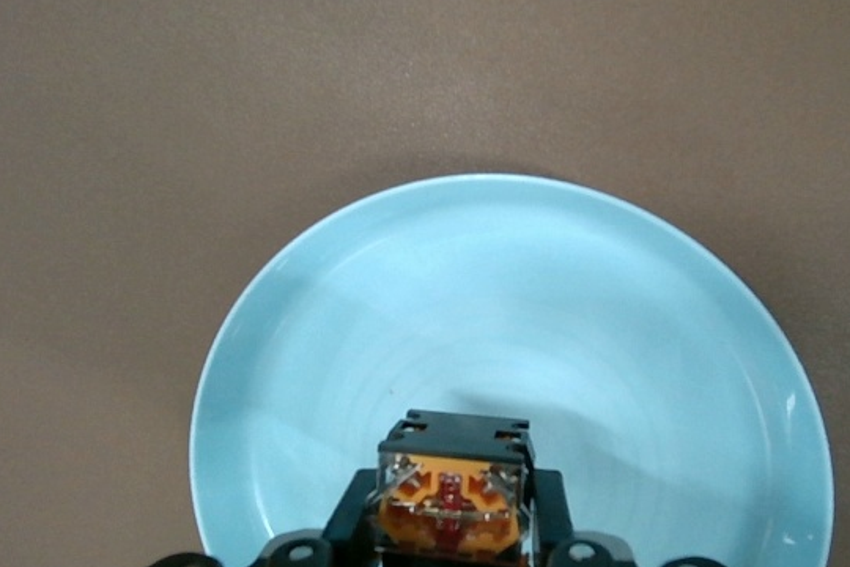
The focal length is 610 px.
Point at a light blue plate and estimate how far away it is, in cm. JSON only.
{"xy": [540, 300], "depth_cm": 17.6}
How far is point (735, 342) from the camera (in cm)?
16.7
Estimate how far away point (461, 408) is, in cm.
18.5
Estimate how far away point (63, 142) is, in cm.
19.7
